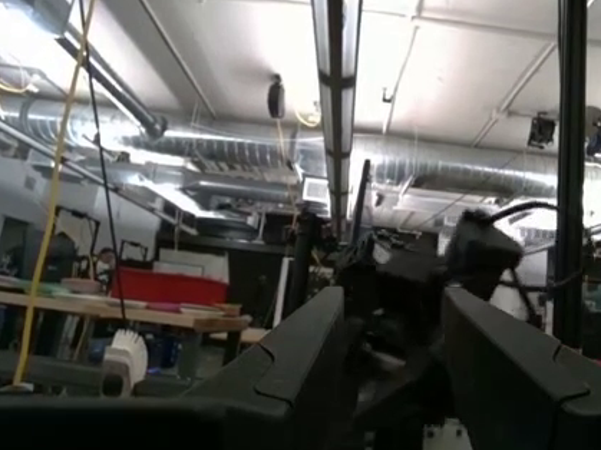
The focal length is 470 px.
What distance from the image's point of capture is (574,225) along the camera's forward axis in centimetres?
70.0

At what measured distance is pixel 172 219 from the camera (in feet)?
18.434

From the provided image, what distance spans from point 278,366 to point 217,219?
220.24 inches

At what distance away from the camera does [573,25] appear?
72.6cm

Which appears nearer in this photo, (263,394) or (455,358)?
(263,394)

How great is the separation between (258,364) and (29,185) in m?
6.184

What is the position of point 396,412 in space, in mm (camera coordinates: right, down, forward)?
(74, 143, 346)

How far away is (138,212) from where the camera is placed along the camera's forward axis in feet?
18.496

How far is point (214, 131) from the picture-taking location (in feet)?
13.903

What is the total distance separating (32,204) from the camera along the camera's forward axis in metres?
5.543

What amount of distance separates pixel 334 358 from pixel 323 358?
1.2cm

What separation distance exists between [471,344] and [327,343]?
0.028 m

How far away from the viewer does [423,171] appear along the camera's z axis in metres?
4.081

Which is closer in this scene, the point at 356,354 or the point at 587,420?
the point at 587,420

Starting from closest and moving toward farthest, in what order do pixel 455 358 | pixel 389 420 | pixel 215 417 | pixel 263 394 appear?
pixel 215 417
pixel 263 394
pixel 455 358
pixel 389 420

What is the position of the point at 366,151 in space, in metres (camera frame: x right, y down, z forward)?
(0.589, -0.652, 4.071)

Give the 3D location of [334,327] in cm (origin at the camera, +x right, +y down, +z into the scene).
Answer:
(0.6, 1.9, 8.4)

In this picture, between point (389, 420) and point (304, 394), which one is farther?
point (389, 420)

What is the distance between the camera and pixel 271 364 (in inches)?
2.68

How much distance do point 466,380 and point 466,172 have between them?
419.5 cm

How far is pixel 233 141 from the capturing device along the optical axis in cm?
422.7

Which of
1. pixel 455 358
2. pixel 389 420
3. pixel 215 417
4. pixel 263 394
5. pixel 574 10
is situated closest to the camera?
pixel 215 417

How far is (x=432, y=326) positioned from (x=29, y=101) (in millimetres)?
4434
